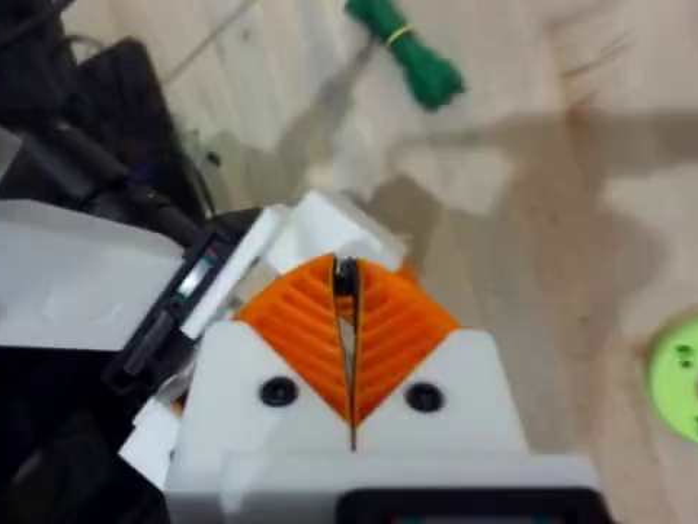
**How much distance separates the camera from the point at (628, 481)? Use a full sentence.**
The point at (628, 481) sits 396 mm from the camera.

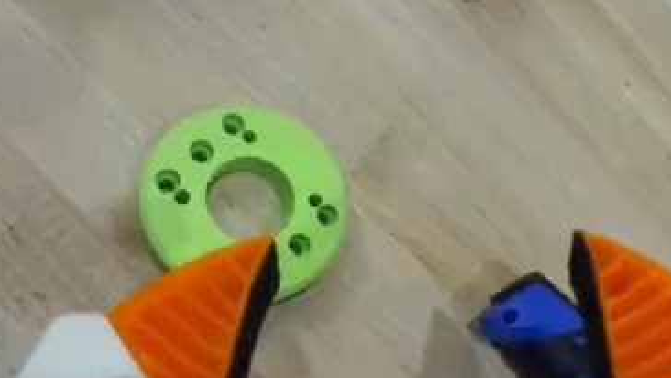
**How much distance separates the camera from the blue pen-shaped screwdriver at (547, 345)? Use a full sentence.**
The blue pen-shaped screwdriver at (547, 345) sits 304 mm from the camera.

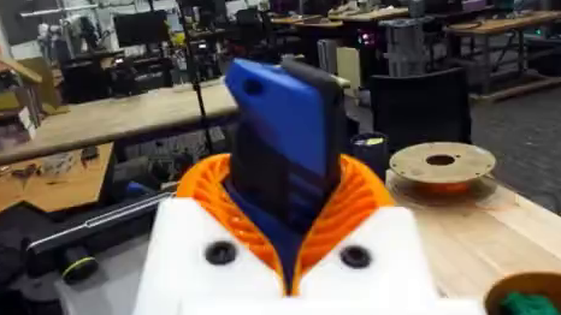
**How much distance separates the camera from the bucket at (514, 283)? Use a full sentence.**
The bucket at (514, 283) sits 478 mm from the camera.

